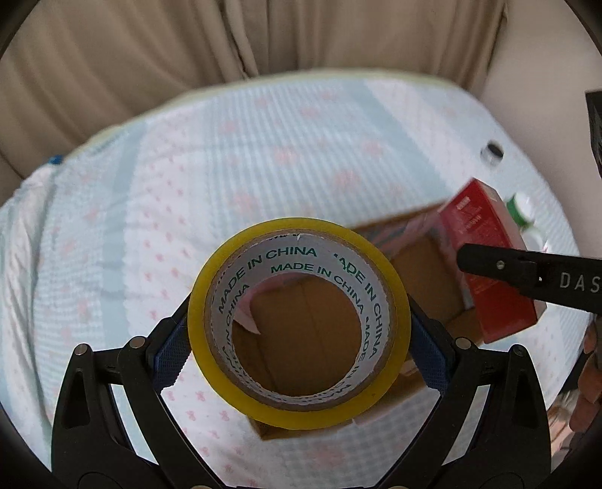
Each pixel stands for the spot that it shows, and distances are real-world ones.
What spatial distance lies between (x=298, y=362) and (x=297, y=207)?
8.96 inches

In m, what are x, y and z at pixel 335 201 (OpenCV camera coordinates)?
(0.055, -0.056, 0.369)

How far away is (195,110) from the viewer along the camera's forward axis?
1.711 ft

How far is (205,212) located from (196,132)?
0.839ft

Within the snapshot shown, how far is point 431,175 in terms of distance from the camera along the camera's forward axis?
40.2 cm

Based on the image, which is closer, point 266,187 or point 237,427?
point 237,427

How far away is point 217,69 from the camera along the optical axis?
0.503 m

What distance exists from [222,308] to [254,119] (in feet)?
1.660

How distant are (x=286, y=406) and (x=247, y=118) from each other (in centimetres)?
55.8

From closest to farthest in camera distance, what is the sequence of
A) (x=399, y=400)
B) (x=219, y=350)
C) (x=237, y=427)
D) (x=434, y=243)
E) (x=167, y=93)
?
(x=219, y=350) → (x=399, y=400) → (x=237, y=427) → (x=434, y=243) → (x=167, y=93)

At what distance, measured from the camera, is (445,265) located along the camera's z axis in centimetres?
30.5

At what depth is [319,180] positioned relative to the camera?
39.1 centimetres

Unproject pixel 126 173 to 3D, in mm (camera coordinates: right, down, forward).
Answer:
(-422, -151, 426)

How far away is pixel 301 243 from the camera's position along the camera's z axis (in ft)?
0.349

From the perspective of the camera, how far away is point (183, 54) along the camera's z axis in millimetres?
415

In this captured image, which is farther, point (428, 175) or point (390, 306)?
point (428, 175)

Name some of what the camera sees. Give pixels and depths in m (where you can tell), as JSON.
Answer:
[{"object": "red carton", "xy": [485, 233]}, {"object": "open cardboard box", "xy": [425, 278], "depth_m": 0.296}]

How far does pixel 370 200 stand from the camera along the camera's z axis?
37.0cm
